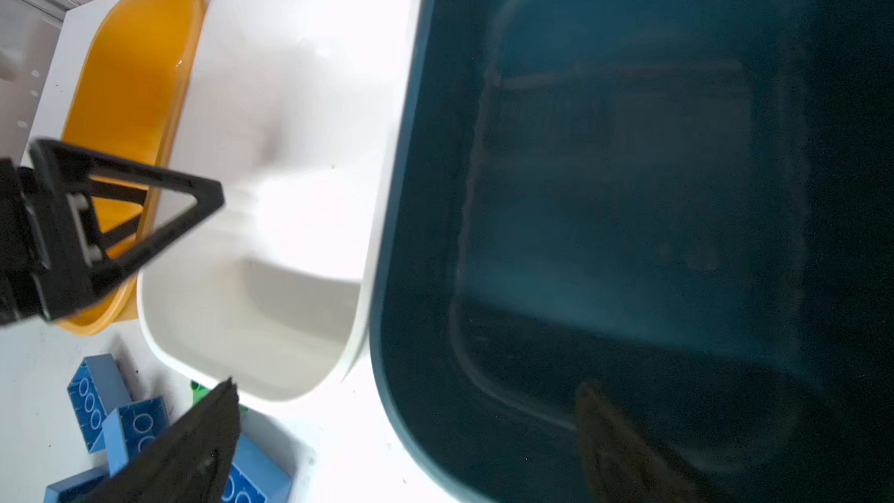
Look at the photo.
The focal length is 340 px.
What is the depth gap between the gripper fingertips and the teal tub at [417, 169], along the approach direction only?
73 millimetres
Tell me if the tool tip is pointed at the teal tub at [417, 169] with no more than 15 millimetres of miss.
no
